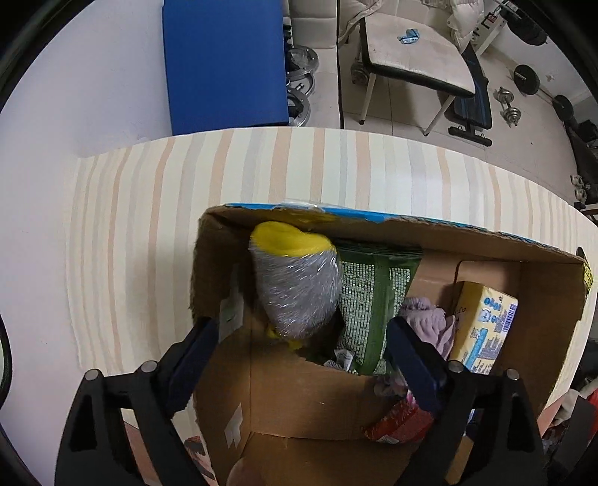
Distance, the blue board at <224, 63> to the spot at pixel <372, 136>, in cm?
43.3 centimeters
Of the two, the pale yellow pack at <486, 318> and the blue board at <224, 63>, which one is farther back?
the blue board
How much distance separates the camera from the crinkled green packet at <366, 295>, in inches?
6.1 inches
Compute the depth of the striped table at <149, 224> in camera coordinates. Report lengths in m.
0.219 meters
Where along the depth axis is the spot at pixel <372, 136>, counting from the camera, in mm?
209 millimeters
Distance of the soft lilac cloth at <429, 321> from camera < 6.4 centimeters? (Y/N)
N
